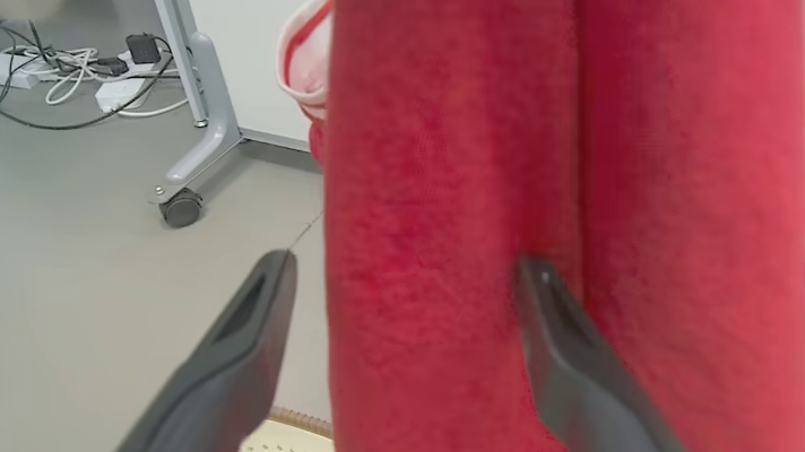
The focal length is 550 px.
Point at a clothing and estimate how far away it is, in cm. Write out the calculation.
Position in the image: (567, 96)
Opposite edges: (328, 254), (803, 243)
Size in pixels = √((803 - 328)² + (254 - 243)²) = 475 px
Actual size ≈ 8.6 cm
Distance = focal length · actual size / size in pixels = 550 · 8.6 / 475 = 10.0 cm
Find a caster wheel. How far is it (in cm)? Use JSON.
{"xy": [184, 207], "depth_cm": 85.9}
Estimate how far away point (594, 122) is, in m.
0.105
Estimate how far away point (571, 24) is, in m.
0.103
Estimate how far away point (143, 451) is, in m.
0.065
